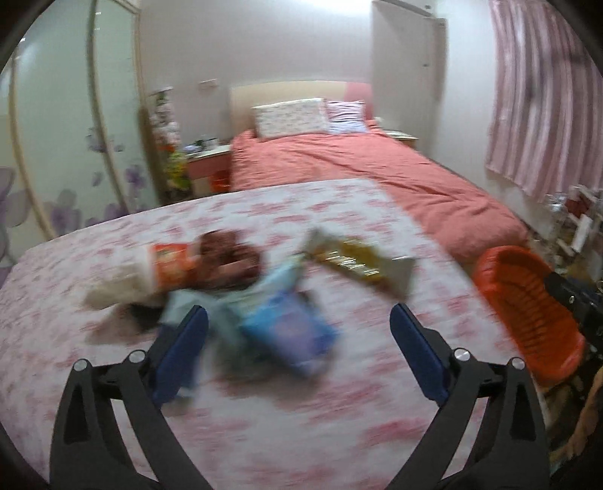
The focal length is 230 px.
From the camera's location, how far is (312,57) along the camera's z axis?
5.802ft

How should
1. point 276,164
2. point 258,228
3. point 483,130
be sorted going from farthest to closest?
1. point 483,130
2. point 276,164
3. point 258,228

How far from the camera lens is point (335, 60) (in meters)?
1.827

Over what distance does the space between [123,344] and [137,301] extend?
0.062m

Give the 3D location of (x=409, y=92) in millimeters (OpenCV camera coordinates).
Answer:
(1321, -1873, 2174)

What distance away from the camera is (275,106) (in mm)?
1833

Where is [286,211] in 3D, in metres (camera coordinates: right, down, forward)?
(-0.026, -0.059, 0.396)

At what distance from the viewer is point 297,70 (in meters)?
1.822

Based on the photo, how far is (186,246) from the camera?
271mm

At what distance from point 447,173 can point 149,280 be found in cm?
165.3

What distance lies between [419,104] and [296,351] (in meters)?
3.208

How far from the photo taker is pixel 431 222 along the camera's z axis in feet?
2.689

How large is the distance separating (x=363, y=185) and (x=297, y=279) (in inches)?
12.08

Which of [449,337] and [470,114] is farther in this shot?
[470,114]

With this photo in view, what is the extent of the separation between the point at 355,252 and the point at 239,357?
17.4 centimetres

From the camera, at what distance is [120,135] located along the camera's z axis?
1.226 m

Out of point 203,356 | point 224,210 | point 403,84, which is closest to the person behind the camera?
point 203,356

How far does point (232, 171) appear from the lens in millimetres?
1461

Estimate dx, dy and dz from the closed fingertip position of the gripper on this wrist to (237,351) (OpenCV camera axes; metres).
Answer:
(-0.054, 0.055, 0.046)

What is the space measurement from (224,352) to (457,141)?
3196 mm

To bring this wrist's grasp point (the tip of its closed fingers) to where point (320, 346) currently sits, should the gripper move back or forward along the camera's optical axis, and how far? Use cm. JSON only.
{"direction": "forward", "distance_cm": 4.7}

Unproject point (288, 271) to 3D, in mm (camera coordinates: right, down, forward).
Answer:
(-15, 28, 248)

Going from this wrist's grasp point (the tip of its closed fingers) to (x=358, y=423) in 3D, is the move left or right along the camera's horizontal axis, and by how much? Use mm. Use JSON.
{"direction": "right", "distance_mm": 46}

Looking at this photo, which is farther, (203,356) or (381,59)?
(381,59)

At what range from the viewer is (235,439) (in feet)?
0.433

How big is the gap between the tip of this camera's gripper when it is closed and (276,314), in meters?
0.060

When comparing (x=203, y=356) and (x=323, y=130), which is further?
(x=323, y=130)
